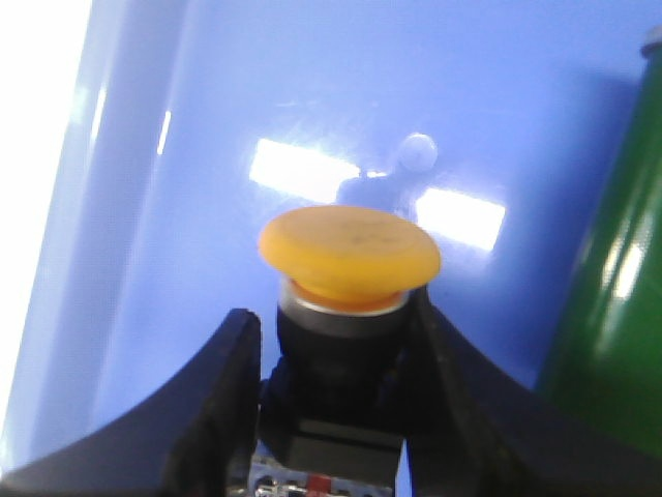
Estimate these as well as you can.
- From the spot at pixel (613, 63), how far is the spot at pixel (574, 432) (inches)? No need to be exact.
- 7 inches
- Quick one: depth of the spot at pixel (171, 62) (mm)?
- 218 millimetres
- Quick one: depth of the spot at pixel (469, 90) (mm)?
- 206 millimetres
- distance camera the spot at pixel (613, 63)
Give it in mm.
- 197 millimetres
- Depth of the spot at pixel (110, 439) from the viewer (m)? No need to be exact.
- 0.07 metres
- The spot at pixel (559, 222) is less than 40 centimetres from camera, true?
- yes
